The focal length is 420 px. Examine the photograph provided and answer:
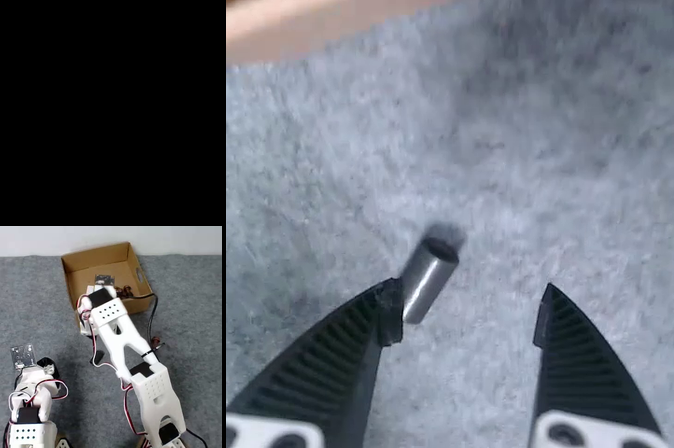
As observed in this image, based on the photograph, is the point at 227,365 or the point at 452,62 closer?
the point at 452,62

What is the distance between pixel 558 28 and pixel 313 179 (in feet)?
0.340

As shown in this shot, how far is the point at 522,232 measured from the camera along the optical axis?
0.174m

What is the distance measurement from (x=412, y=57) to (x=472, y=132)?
3.4cm

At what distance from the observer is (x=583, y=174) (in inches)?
6.51

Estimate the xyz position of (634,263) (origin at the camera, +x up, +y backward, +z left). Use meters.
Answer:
(-0.016, -0.181, -0.076)

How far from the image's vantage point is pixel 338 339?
0.102 m

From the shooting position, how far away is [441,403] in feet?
0.695

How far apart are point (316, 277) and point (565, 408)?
0.416 feet

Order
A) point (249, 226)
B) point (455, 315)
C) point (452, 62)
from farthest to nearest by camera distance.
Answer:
point (455, 315) > point (249, 226) > point (452, 62)

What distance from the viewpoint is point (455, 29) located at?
0.144 m

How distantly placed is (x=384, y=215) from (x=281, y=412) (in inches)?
3.87

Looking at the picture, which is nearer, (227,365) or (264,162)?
(264,162)

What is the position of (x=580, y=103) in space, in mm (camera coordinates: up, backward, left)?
(43, -155, -46)

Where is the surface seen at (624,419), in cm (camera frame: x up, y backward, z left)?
(-3.5, -8.0, -3.1)

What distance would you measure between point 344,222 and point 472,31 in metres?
0.086

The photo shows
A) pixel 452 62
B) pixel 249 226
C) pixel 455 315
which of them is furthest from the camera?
pixel 455 315

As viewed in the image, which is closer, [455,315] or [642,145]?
[642,145]

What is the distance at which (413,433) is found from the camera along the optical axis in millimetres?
220

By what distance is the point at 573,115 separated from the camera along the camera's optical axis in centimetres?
15.6

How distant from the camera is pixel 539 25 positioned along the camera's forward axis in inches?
5.68

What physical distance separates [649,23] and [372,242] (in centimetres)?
12.7

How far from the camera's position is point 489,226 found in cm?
17.3
